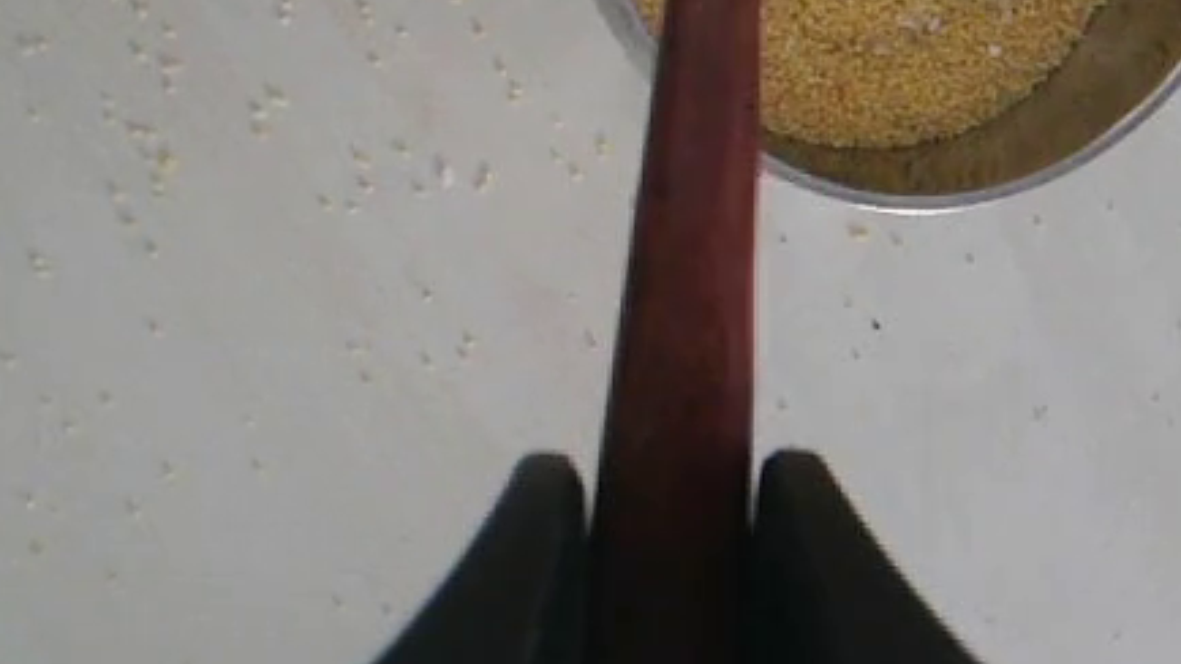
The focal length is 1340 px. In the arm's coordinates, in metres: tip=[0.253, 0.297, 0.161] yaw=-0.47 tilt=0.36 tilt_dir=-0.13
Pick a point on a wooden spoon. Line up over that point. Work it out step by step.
Wooden spoon: pixel (687, 281)
Going straight down, the gripper lands at: (668, 551)
Error right in the picture ≈ -0.001 m
Error up in the picture ≈ 0.026 m
Picture right, in the arm's axes = (cos(yaw), sin(yaw)) = (cos(-0.47), sin(-0.47)) = (0.892, -0.453)
Picture up, in the arm's axes = (-sin(yaw), cos(yaw)) = (0.453, 0.892)
Move = error right × picture right + error up × picture up = -0.001 × (0.892, -0.453) + 0.026 × (0.453, 0.892) = (0.011, 0.024) m
Target = tip + move = (0.253, 0.297) + (0.011, 0.024) = (0.264, 0.321) m
Length of the move = √(0.011² + 0.024²) = 0.026 m
Lined up before the move (within 0.02 m)? 0.026 ≥ 0.02, so no
